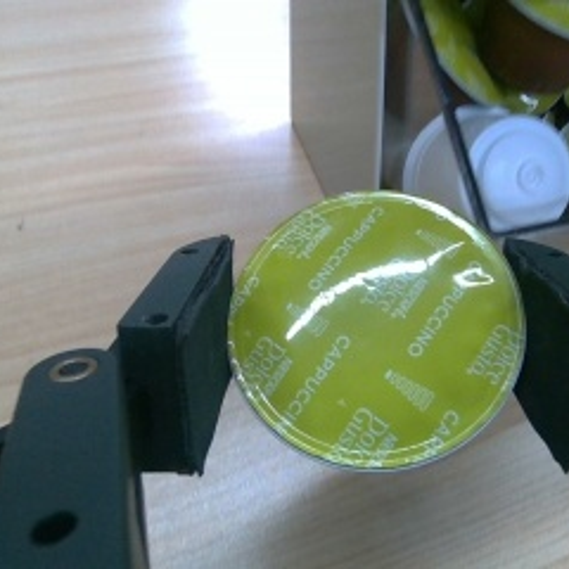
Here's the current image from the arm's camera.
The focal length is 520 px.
A gripper closing on the yellow-green foil lid at [378, 325] needs an opening of about 4.9 centimeters.
The yellow-green foil lid at [378, 325] lies at roughly 8.5 centimeters from the camera.
